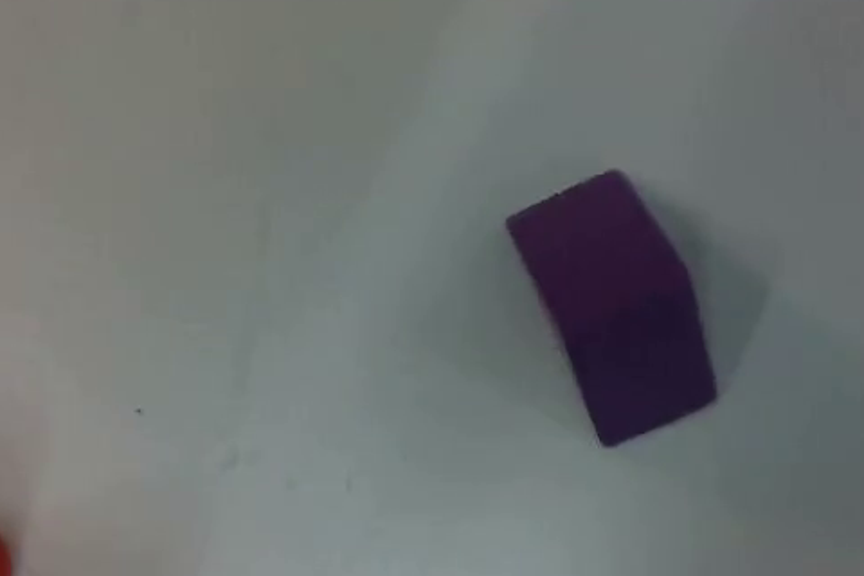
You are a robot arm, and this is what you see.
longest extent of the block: 0.059 m
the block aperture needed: 0.029 m
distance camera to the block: 0.224 m
